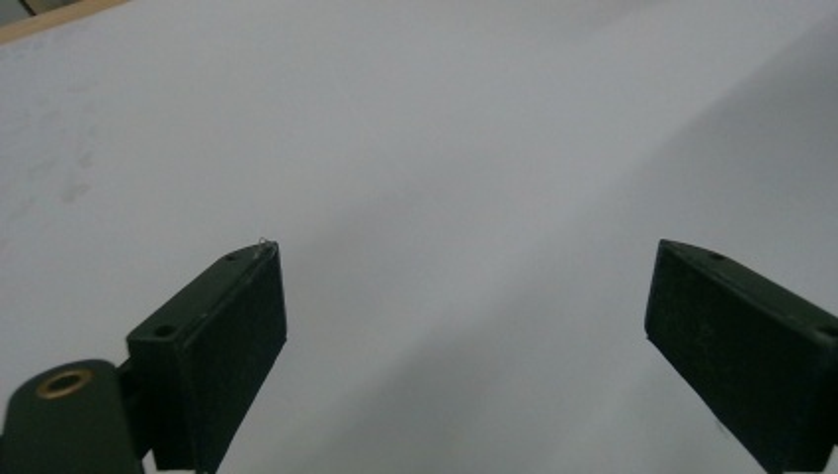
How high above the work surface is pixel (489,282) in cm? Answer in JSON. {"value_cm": 0.0}
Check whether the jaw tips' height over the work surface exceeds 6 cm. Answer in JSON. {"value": false}
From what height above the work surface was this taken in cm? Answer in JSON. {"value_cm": 14.2}
